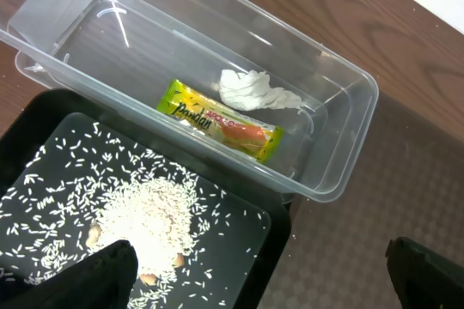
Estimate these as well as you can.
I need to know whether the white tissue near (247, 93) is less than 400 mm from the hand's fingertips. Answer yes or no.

Yes

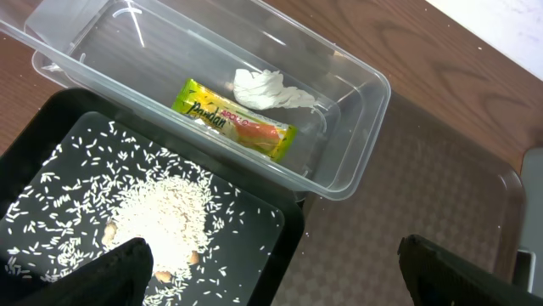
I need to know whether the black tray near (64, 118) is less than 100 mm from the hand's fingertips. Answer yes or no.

No

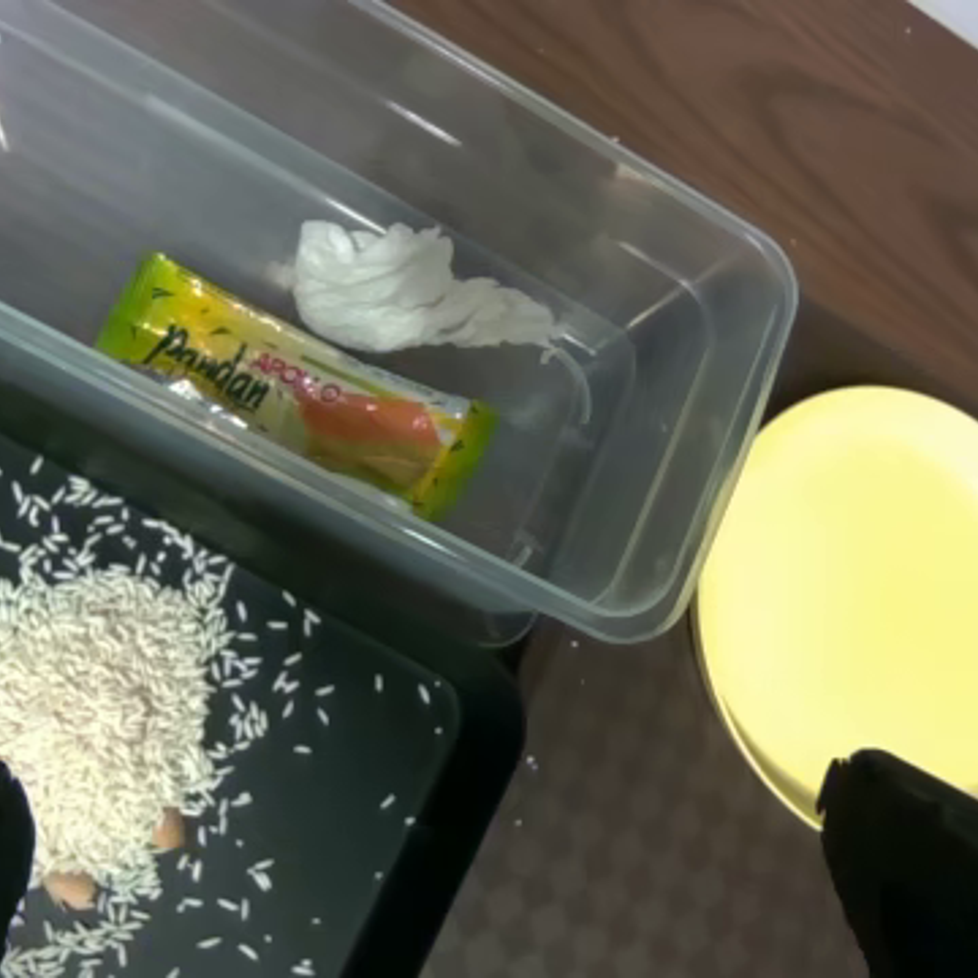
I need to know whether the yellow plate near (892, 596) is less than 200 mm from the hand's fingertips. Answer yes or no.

No

